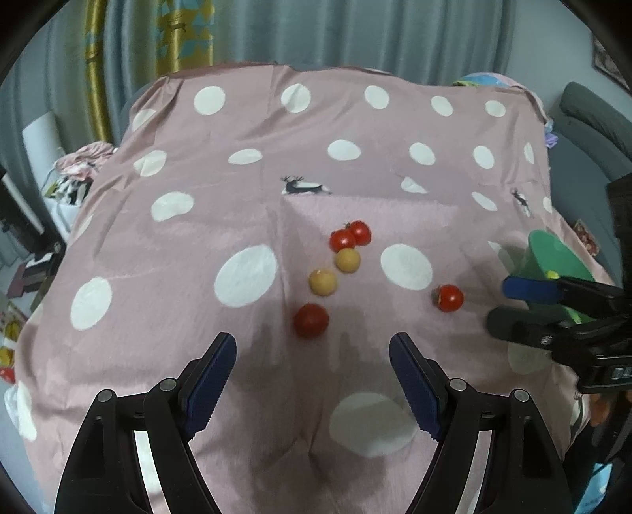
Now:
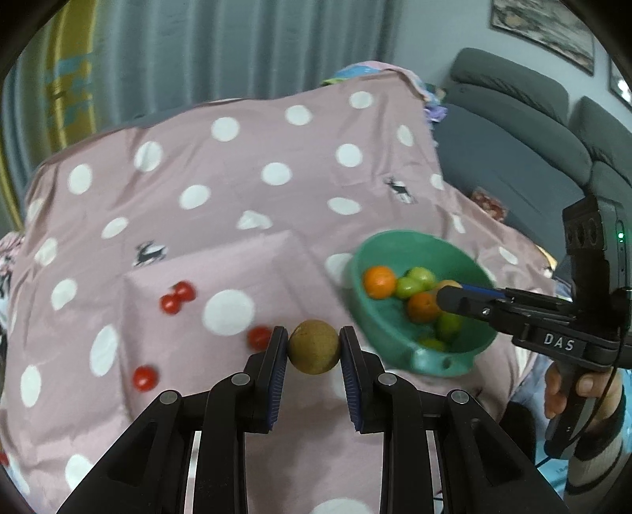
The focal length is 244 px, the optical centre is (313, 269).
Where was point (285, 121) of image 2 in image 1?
[430, 108]
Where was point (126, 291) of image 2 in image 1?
[285, 214]
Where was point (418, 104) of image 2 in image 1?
[540, 127]
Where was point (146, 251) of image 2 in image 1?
[297, 185]
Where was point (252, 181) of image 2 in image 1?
[401, 153]
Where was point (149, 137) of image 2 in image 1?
[298, 80]
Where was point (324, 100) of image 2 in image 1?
[463, 99]
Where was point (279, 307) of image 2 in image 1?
[458, 273]
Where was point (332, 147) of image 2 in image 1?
[470, 145]
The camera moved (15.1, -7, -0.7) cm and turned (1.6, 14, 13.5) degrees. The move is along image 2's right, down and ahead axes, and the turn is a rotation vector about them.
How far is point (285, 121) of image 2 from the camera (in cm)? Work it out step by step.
In image 1: (430, 108)
Lens distortion: too large to triangulate
Depth by eye ≈ 55.1 cm
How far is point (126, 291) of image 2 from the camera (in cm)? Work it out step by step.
In image 1: (285, 214)
Lens distortion: too large to triangulate
Depth by eye ≈ 26.7 cm
